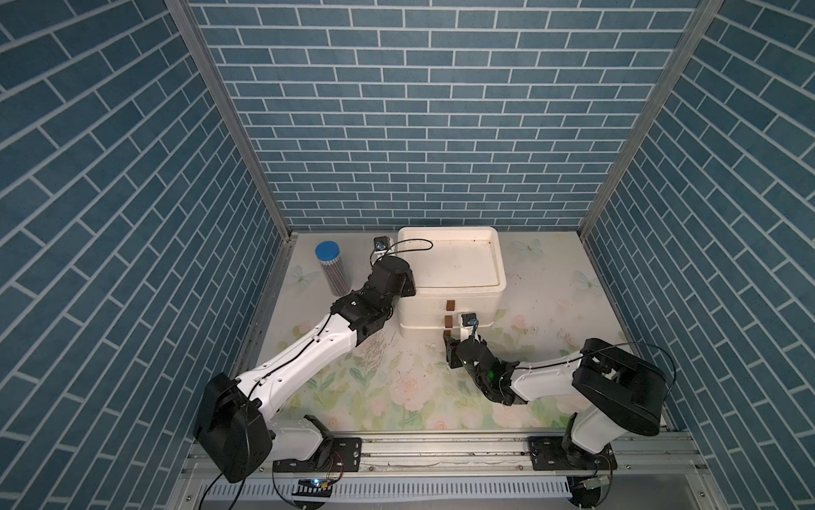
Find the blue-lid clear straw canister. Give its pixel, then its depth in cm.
(328, 251), 90.3 cm
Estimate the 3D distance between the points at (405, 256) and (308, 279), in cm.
44.3
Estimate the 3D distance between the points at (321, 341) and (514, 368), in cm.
40.5
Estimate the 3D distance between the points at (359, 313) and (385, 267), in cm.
9.3
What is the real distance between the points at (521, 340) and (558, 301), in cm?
20.8
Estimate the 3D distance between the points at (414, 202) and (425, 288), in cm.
48.9
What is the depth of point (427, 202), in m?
1.158
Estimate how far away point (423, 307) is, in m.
0.807
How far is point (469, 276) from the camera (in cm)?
79.8
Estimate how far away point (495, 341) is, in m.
0.941
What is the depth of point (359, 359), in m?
0.909
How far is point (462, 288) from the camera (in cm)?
76.4
